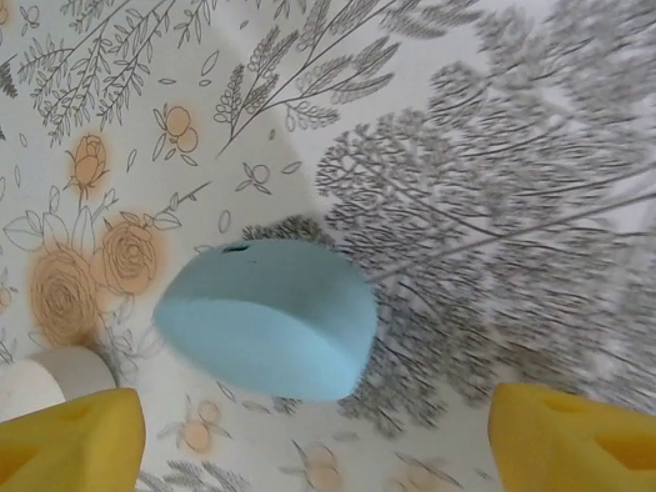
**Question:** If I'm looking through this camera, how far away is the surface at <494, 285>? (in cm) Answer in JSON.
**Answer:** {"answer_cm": 12.4}

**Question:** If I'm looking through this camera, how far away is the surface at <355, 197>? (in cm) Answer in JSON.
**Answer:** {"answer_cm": 13.6}

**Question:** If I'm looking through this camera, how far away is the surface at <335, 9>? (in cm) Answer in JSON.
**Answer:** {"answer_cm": 13.3}

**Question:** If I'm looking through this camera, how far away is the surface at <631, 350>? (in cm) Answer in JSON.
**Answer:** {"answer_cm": 11.3}

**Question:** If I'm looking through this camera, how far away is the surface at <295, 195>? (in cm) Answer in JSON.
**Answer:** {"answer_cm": 14.4}

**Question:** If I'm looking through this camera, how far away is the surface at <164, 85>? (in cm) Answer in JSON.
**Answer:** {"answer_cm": 16.0}

